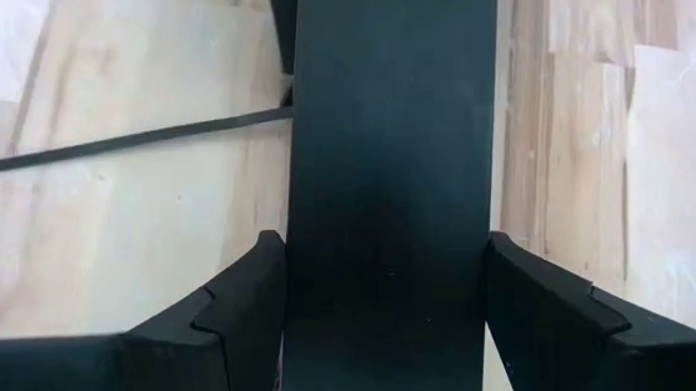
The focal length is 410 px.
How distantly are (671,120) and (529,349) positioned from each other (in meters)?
0.174

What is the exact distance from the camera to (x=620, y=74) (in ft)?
0.627

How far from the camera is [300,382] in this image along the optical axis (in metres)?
0.090

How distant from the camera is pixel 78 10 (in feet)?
0.558

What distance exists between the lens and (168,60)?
6.72 inches

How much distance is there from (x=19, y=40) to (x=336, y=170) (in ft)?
0.526

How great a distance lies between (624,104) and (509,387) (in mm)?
140

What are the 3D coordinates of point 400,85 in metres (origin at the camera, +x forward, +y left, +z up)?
(0.093, -0.012, 0.026)

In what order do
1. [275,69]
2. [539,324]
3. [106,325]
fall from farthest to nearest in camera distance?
[275,69], [106,325], [539,324]

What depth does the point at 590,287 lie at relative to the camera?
7.5cm

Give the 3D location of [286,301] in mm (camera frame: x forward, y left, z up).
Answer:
(92, 14, -24)

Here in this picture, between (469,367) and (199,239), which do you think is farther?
(199,239)

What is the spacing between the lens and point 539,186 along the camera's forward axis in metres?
0.177

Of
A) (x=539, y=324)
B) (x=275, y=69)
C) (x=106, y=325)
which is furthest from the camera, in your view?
(x=275, y=69)

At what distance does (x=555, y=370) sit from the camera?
0.071 metres

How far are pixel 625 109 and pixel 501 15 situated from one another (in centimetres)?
7.4

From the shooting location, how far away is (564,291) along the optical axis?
2.86 inches

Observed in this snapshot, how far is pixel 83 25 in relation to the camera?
0.169 meters

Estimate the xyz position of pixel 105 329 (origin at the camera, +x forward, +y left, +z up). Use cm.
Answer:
(14.9, 8.9, -4.9)

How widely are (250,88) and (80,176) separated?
0.075 m

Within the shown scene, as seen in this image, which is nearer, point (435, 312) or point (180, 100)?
point (435, 312)

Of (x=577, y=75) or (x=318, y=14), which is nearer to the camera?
(x=318, y=14)
